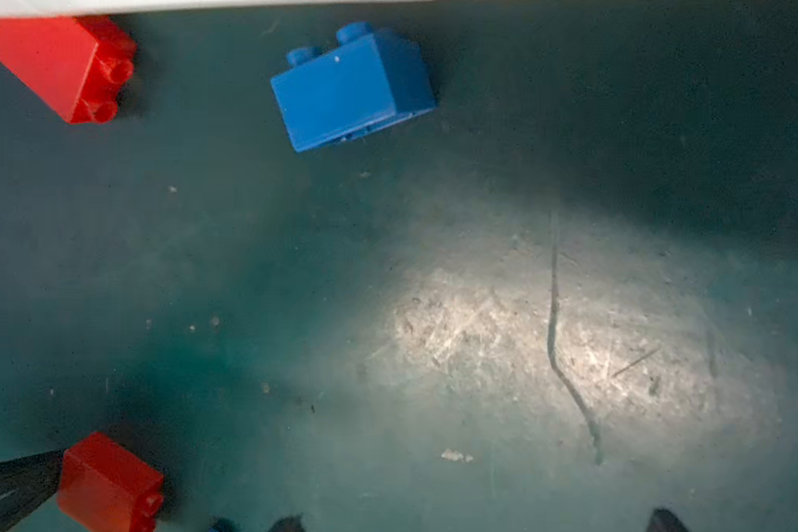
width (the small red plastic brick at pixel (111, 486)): 46 millimeters
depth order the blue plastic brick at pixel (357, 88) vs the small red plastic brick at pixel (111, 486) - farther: the small red plastic brick
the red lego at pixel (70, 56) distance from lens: 175 millimeters
